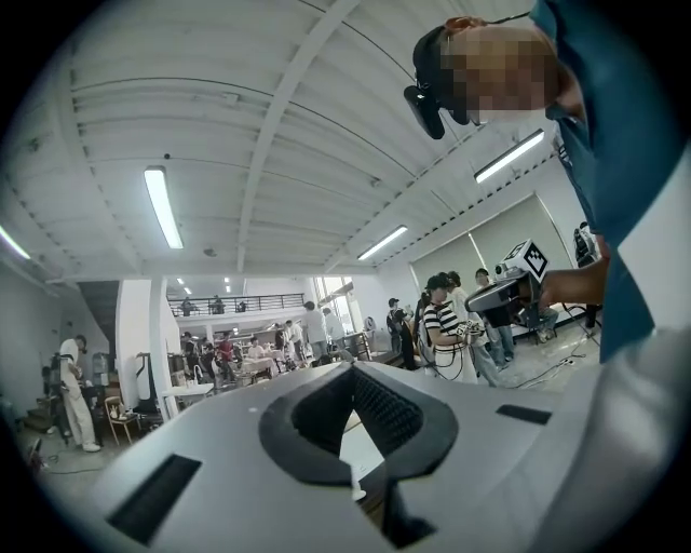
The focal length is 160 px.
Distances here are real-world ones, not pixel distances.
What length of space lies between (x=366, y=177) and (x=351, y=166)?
0.275m

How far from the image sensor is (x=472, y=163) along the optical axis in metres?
1.758

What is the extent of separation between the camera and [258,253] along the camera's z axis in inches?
109.84

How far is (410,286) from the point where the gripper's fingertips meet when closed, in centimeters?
463.0

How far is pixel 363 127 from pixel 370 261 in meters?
3.717

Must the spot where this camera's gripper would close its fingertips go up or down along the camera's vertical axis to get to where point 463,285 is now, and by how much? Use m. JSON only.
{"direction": "down", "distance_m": 0.164}

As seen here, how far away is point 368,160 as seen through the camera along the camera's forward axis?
5.207 ft

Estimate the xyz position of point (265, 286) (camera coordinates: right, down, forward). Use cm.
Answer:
(-264.8, 32.4, 490.9)

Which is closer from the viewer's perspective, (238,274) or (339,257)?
(238,274)

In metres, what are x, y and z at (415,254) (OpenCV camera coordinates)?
(1.842, -0.608, 4.188)

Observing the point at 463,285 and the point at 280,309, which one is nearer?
the point at 463,285

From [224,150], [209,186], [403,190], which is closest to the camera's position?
[224,150]

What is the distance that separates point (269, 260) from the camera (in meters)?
3.158

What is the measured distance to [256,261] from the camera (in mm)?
3032

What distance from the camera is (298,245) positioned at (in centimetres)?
293.7

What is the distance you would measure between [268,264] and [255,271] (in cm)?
31.6

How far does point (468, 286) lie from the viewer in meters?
3.371

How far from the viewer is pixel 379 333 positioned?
481.5 centimetres

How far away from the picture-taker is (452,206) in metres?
2.832

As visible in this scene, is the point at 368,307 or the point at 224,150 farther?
the point at 368,307

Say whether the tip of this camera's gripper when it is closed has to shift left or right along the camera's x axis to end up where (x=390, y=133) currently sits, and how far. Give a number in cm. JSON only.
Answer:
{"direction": "right", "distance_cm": 43.0}

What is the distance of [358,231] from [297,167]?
172.1cm

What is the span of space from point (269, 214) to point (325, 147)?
114.1 centimetres

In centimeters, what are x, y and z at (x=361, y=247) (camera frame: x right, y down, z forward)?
(31.7, -65.4, 362.1)

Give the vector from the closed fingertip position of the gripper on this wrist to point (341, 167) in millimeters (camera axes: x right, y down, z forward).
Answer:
(-68, -1270, 1504)

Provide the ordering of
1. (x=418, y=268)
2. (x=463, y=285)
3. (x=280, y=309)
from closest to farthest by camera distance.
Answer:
1. (x=463, y=285)
2. (x=418, y=268)
3. (x=280, y=309)

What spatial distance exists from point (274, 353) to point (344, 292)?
300.8 centimetres
